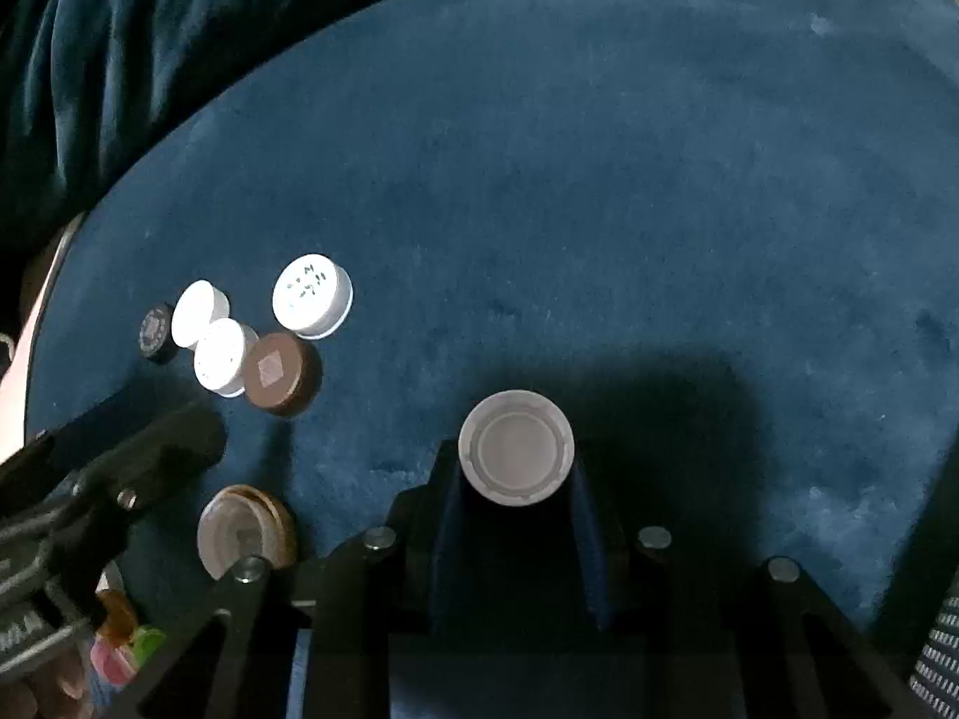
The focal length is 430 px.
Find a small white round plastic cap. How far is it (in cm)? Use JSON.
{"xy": [516, 447], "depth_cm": 11.4}
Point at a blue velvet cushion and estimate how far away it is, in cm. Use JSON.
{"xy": [588, 187], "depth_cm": 14.9}
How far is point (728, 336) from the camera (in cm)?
12.4
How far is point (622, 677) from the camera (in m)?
0.098
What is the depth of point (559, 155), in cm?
15.5
